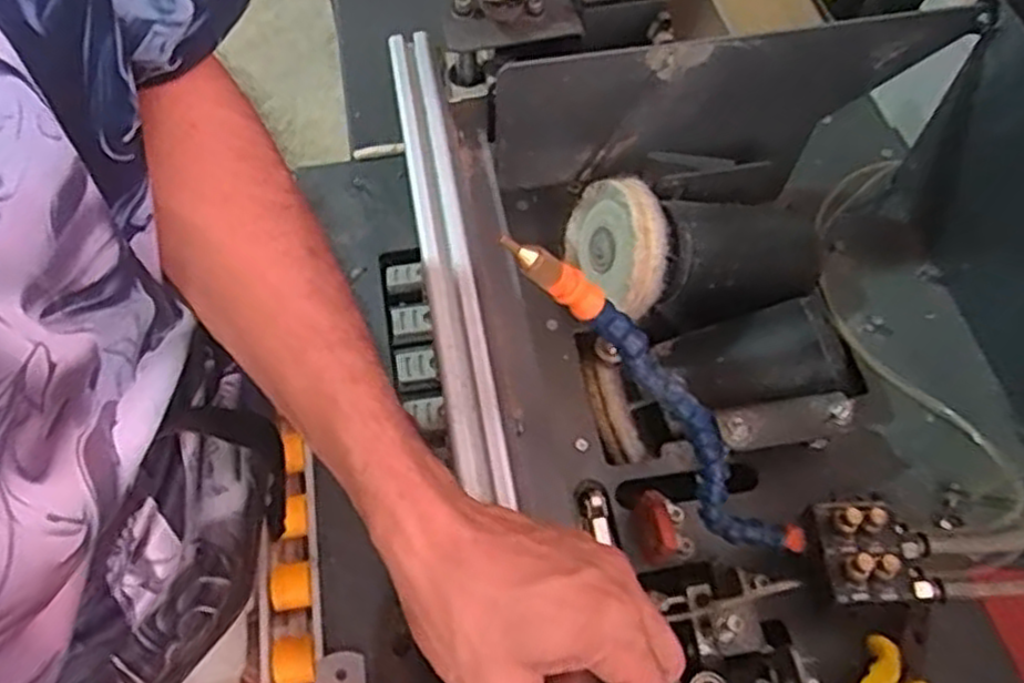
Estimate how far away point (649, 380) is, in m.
0.40
